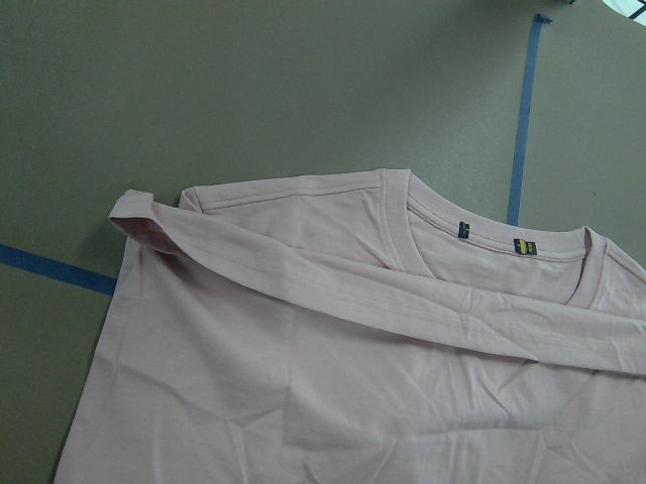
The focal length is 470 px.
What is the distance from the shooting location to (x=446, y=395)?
306 mm

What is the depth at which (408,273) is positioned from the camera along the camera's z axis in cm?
32.2

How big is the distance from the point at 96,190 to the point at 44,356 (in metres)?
0.099

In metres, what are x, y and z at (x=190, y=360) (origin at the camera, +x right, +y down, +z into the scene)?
(-0.077, 0.067, 0.270)

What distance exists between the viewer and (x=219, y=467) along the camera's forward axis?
26.0cm

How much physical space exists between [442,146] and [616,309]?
0.604 feet

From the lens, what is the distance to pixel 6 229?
0.868 feet

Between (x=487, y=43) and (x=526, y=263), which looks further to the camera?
(x=487, y=43)

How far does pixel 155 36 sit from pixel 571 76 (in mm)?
354

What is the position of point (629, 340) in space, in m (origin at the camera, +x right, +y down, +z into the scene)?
(0.233, 0.073, 0.356)

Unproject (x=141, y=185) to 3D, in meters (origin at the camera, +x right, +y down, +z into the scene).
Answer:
(-0.113, -0.037, 0.293)

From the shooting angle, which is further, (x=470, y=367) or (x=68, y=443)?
(x=470, y=367)

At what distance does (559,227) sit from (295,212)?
8.41 inches

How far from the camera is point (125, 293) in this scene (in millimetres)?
271

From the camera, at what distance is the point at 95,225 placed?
0.278m

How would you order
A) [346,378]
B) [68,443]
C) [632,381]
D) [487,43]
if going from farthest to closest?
1. [487,43]
2. [632,381]
3. [346,378]
4. [68,443]

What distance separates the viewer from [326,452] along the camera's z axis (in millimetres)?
276

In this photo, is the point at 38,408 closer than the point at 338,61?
Yes

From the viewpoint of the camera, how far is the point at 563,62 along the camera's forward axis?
0.424 m

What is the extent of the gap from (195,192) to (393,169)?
0.141 m

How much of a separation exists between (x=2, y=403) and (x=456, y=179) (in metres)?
0.319

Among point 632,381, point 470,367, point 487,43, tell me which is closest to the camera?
point 470,367

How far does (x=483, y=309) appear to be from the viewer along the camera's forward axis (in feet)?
1.086
